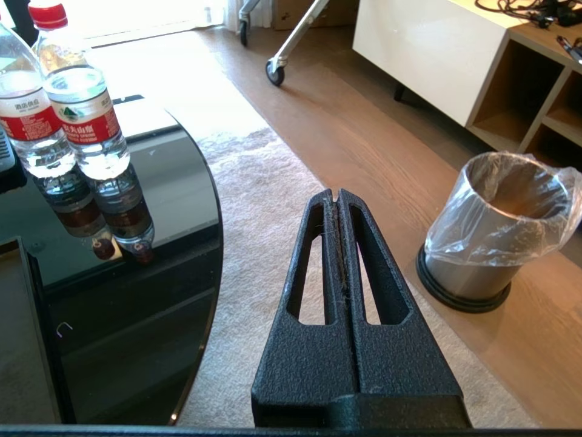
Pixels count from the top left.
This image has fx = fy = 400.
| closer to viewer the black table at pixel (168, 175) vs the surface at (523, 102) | the black table at pixel (168, 175) |
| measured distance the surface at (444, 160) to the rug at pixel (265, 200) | 0.61 m |
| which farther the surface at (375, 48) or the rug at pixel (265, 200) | the surface at (375, 48) |
